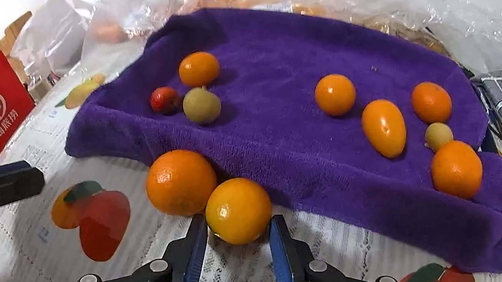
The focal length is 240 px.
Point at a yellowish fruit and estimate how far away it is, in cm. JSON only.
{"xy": [238, 209], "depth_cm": 10.8}
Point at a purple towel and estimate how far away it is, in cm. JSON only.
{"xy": [315, 162], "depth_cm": 10.8}
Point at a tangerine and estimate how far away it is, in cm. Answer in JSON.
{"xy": [181, 179], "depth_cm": 11.5}
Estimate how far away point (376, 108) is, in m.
0.138
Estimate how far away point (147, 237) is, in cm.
13.2
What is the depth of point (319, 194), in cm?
11.7
